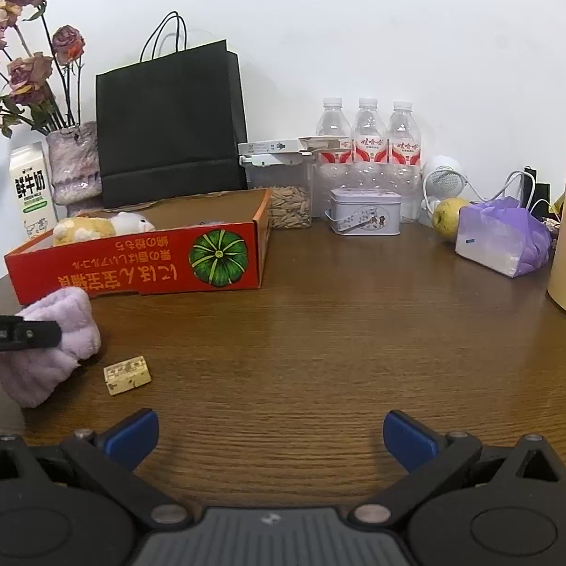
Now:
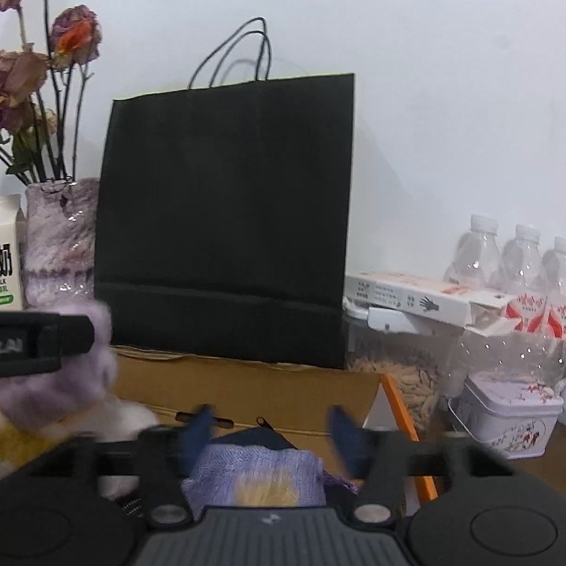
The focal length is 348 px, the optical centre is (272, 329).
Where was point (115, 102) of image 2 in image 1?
[97, 76]
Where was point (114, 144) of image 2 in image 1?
[102, 100]
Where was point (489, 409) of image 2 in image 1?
[337, 201]
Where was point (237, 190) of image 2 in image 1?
[175, 111]
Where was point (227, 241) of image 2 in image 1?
[173, 137]
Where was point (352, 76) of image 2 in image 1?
[224, 41]
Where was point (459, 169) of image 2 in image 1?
[315, 72]
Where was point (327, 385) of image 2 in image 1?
[237, 200]
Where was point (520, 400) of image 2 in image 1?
[359, 194]
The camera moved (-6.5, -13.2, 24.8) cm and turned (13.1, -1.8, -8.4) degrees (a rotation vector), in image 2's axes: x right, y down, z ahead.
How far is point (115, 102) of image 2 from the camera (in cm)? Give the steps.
Match in image 1: (97, 76)
Lens distortion: too large to triangulate
Depth by eye ≈ 27.7 cm
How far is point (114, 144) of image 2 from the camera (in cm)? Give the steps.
Match in image 1: (102, 100)
Lens distortion: too large to triangulate
Depth by eye ≈ 28.6 cm
